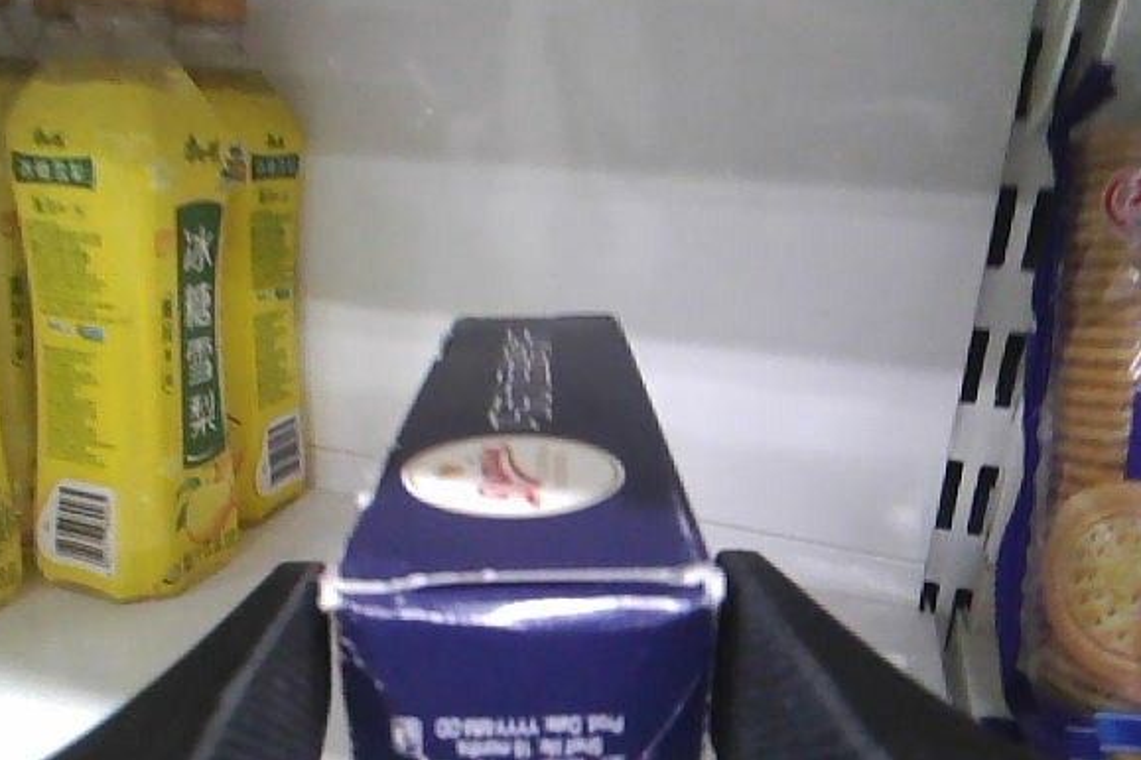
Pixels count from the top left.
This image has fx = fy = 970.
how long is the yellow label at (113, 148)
It's about 0.175 metres long.

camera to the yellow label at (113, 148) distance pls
I'd say 0.301 metres.

